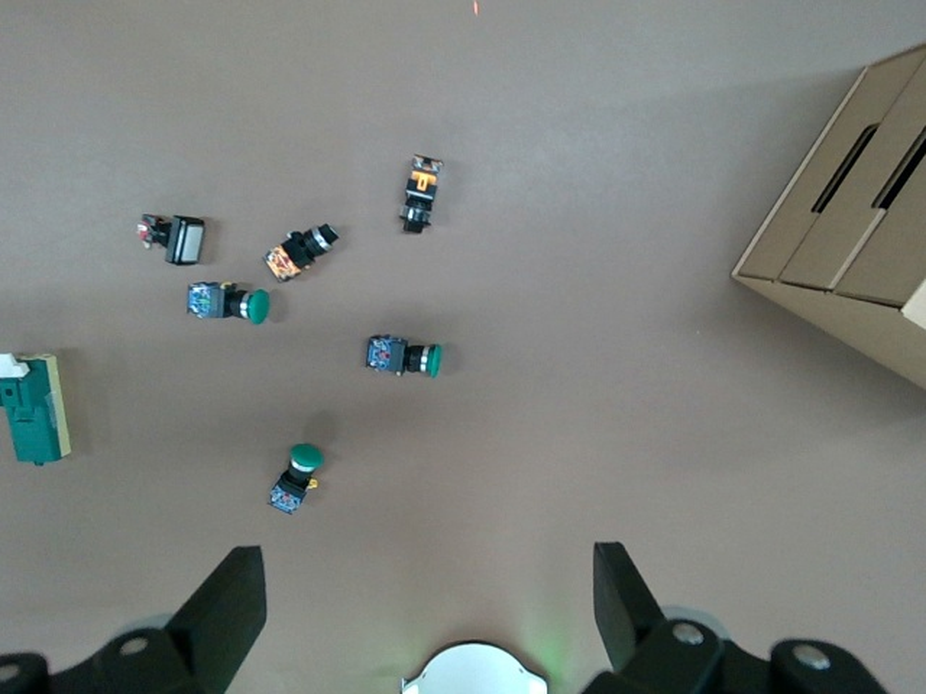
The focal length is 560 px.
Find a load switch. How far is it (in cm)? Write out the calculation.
Position in the image: (34, 409)
Edge pixels: (24, 355), (42, 464)
Span in pixels = √((42 − 24)² + (464 − 355)²) = 110 px
Real span ≈ 12.5 cm
Distance from the camera = focal length × real span / span in pixels = 560 × 12.5 / 110 = 63.6 cm
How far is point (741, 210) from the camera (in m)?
0.594
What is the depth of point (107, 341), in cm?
63.3
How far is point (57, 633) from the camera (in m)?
0.720
